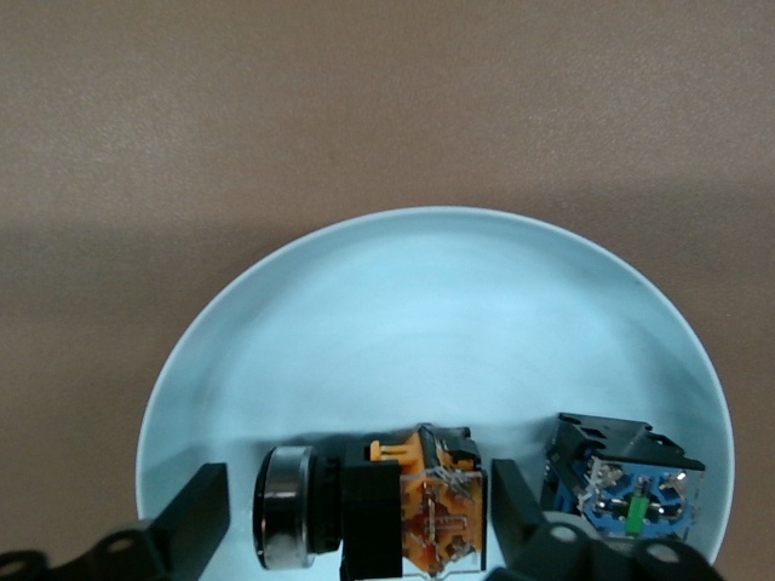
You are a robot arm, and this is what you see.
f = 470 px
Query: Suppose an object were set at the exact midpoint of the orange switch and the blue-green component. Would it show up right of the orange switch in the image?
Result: yes
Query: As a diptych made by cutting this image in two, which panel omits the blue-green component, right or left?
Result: left
